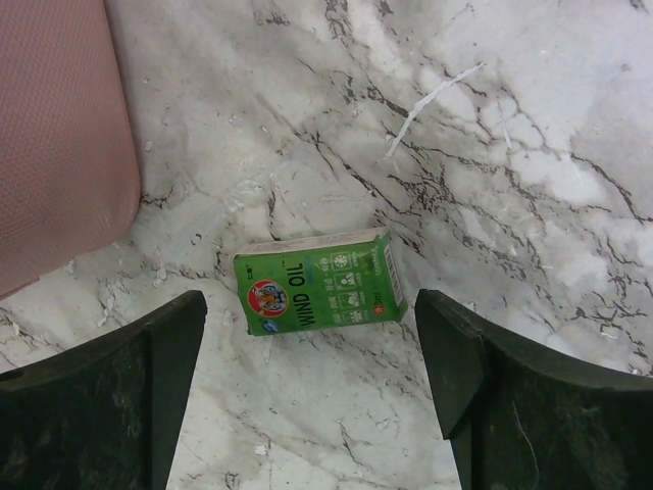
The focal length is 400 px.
Measured from the camera, the green box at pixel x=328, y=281 is 14.1 centimeters away.
Measured sideways from the fingers, the position of the green box is 0.7 centimeters to the right.
